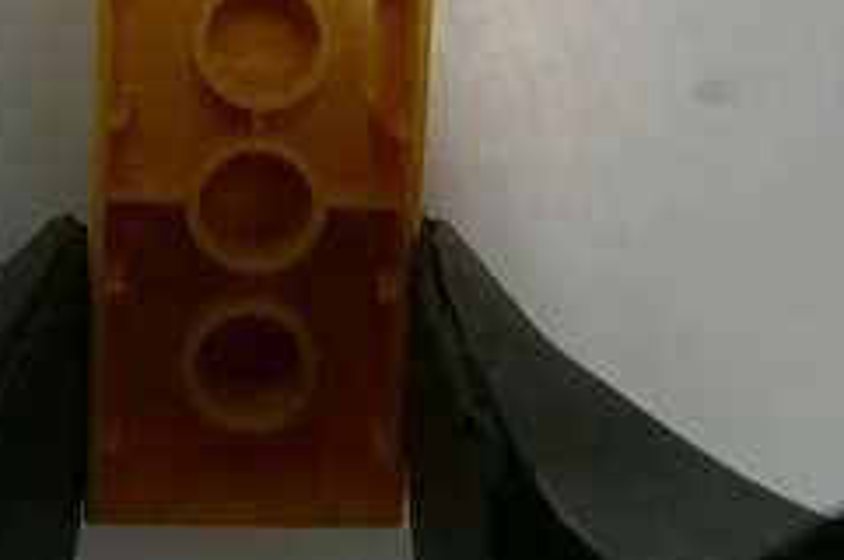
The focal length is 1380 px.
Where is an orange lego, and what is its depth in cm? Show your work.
Pixel: (260, 106)
Edge pixels: (96, 193), (418, 204)
Size in pixels = √((418 − 96)² + (204 − 193)²) = 322 px
True size ≈ 3.1 cm
Distance = focal length × true size ÷ size in pixels = 1380 × 3.1 ÷ 322 = 13.3 cm
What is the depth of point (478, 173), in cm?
15.6
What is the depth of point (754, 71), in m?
0.156
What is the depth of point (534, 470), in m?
0.082
